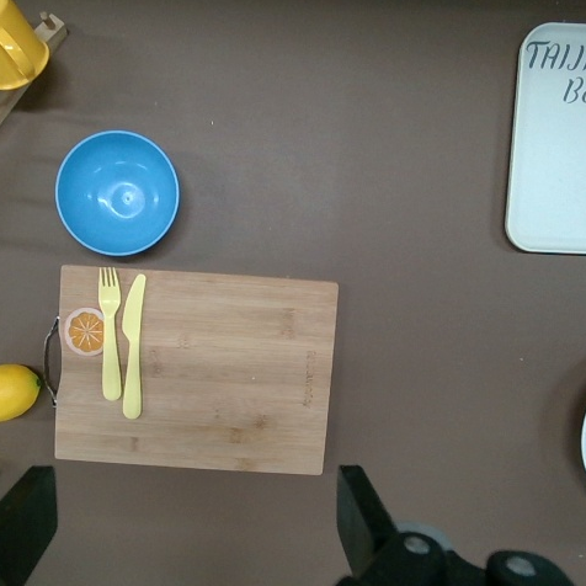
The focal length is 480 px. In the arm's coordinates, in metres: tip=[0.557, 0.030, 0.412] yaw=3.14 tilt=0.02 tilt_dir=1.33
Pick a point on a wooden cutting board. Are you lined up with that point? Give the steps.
Wooden cutting board: at (224, 378)
Spot straight below the gripper: (221, 312)
Error right in the image ≈ 0.002 m
Error up in the image ≈ -0.080 m
Image right, in the arm's axes = (cos(yaw), sin(yaw)) = (cos(3.14), sin(3.14)) = (-1.000, 0.002)
Image up, in the arm's axes = (-sin(yaw), cos(yaw)) = (-0.002, -1.000)
Move = error right * image right + error up * image up = 0.002 * (-1.000, 0.002) + (-0.080) * (-0.002, -1.000) = (-0.002, 0.080) m
Goal = tip + move = (0.557, 0.030) + (-0.002, 0.080) = (0.555, 0.110) m
Length of the move = sqrt((-0.002)^2 + 0.080^2) = 0.080 m
Lined up (within 0.02 m)? 0.080 >= 0.02, so no
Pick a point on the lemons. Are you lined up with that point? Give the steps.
Lemons: at (1, 393)
Spot straight below the gripper: (221, 312)
Error right in the image ≈ -0.247 m
Error up in the image ≈ -0.080 m
Image right, in the arm's axes = (cos(yaw), sin(yaw)) = (cos(3.14), sin(3.14)) = (-1.000, 0.002)
Image up, in the arm's axes = (-sin(yaw), cos(yaw)) = (-0.002, -1.000)
Move = error right * image right + error up * image up = -0.247 * (-1.000, 0.002) + (-0.080) * (-0.002, -1.000) = (0.247, 0.080) m
Goal = tip + move = (0.557, 0.030) + (0.247, 0.080) = (0.804, 0.110) m
Length of the move = sqrt(0.247^2 + 0.080^2) = 0.260 m
Lined up (within 0.02 m)? 0.260 >= 0.02, so no
